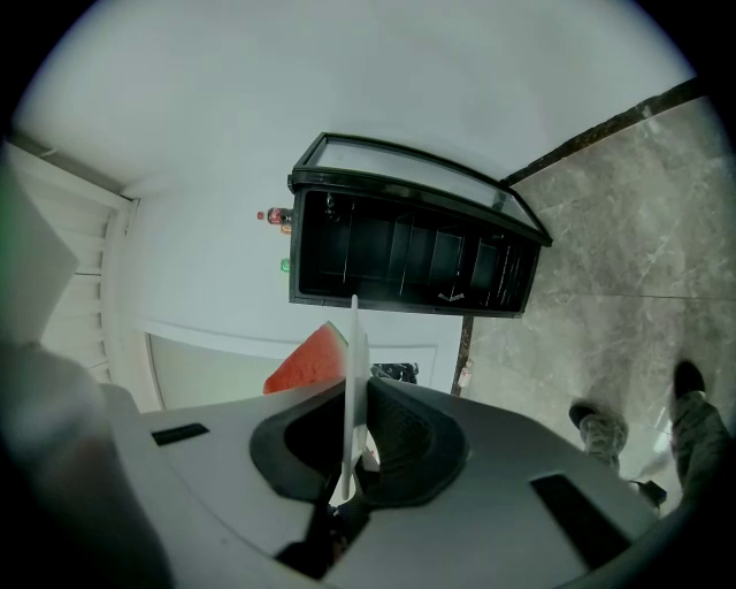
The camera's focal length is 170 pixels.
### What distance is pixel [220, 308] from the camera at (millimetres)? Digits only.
771

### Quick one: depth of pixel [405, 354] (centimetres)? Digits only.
95.6

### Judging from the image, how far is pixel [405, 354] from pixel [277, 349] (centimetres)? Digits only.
70.7

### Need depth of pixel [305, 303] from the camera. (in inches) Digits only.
20.7

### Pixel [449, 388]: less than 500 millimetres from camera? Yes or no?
No.

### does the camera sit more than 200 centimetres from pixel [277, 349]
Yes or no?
No.

